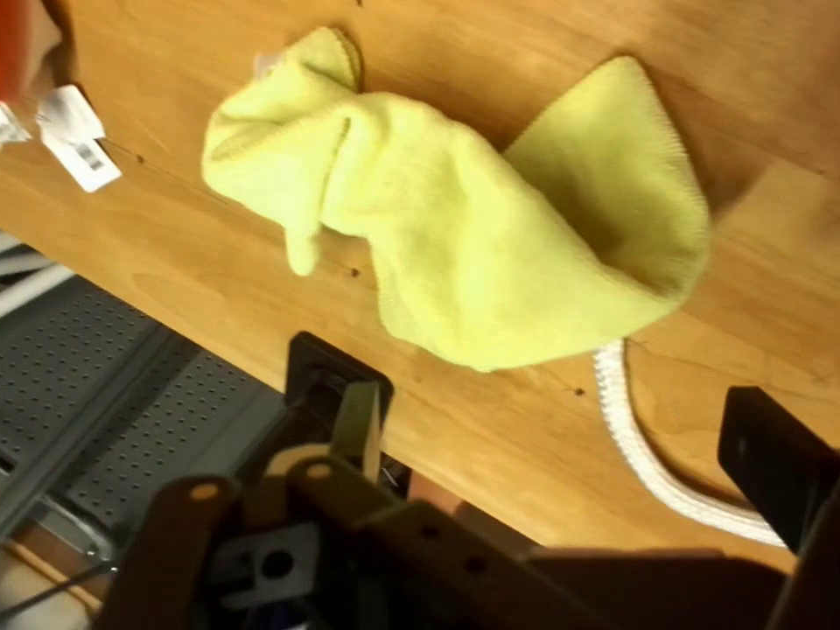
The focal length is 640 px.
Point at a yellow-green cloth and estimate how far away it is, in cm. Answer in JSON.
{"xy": [538, 241], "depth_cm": 21.1}
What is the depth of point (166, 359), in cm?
117.7
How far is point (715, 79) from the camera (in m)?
0.217
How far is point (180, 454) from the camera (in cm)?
108.6
